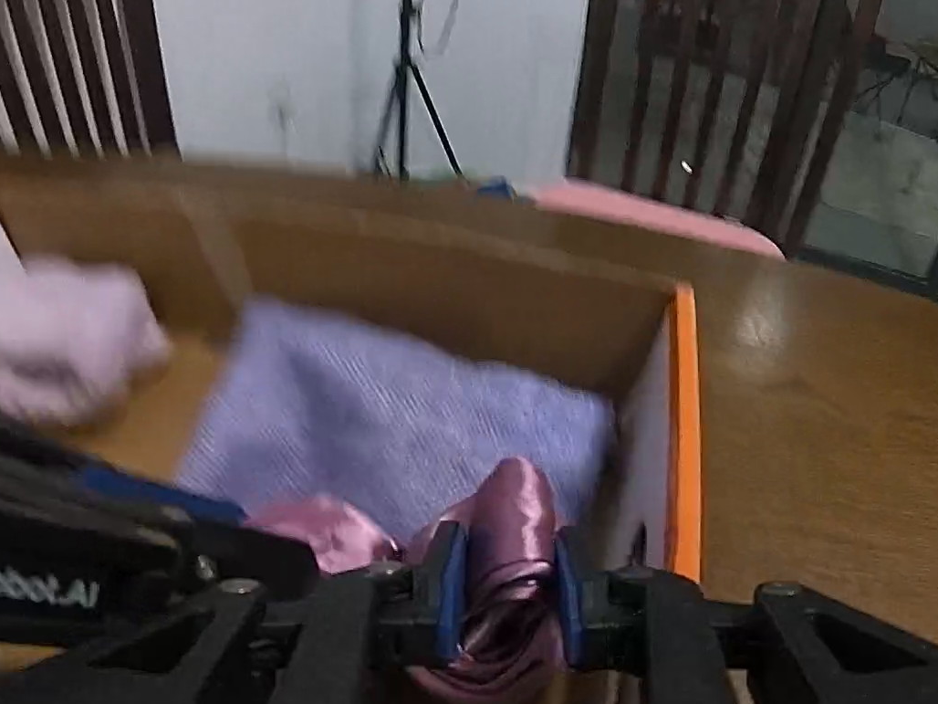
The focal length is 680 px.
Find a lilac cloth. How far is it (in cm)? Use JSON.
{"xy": [371, 416], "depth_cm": 20.8}
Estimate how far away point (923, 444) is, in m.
0.27
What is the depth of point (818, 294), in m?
0.36
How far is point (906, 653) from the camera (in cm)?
7.3
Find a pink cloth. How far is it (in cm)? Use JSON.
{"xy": [508, 659], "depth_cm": 12.6}
